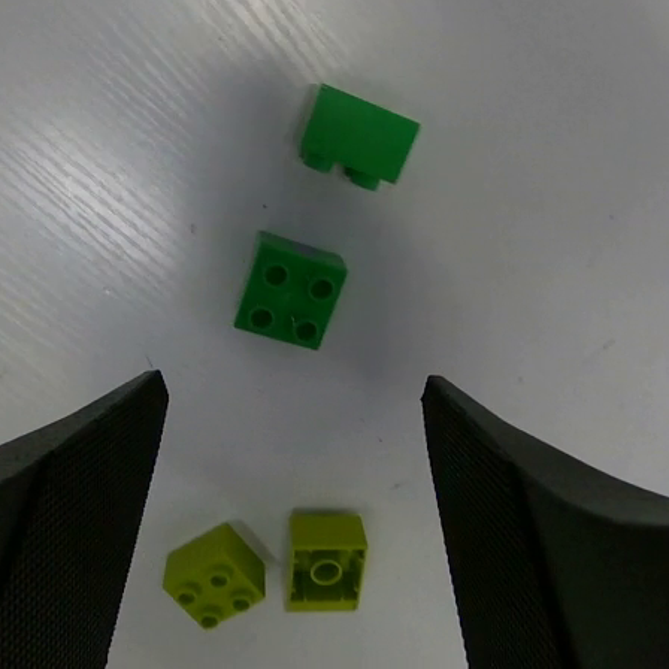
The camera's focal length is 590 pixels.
If the gripper drifted off the yellow-green lego at (215, 578) and ended up over the dark green lego at (351, 132), which way did it drift, left or right?
a) right
b) left
a)
To approach the dark green lego at (351, 132) from the side facing the yellow-green lego at (215, 578), do I come in from the right or left, in the camera view?
a) right
b) left
b)
If a scanner read this picture from top to bottom, which of the dark green lego at (351, 132) or the yellow-green lego at (215, 578) would get scanned last?
a) the yellow-green lego
b) the dark green lego
a)
